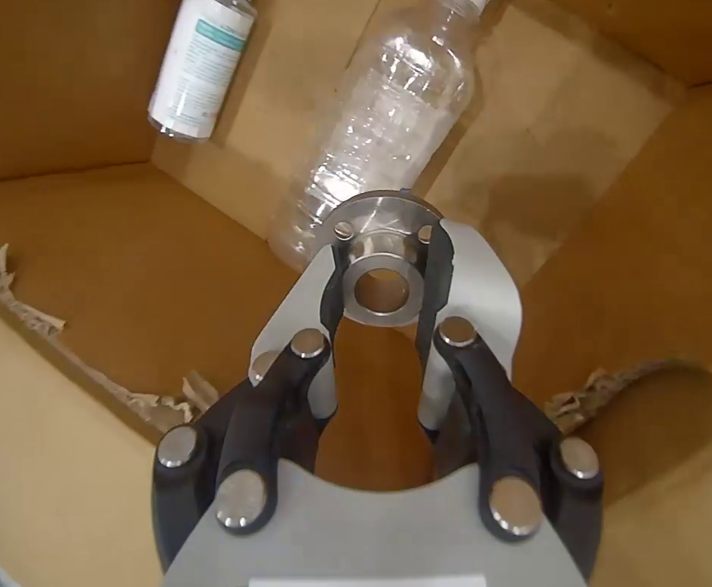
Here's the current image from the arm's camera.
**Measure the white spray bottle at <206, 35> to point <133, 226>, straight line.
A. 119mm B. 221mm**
A

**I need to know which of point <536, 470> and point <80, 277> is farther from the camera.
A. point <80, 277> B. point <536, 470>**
A

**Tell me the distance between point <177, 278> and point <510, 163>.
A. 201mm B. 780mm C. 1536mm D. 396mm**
A

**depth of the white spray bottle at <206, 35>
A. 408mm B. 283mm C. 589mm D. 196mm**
D

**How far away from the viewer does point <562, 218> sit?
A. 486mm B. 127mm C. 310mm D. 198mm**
D

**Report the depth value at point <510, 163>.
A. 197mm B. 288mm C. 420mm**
A

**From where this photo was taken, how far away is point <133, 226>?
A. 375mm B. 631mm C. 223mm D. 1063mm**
C

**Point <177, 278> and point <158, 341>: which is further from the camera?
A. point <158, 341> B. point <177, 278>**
B

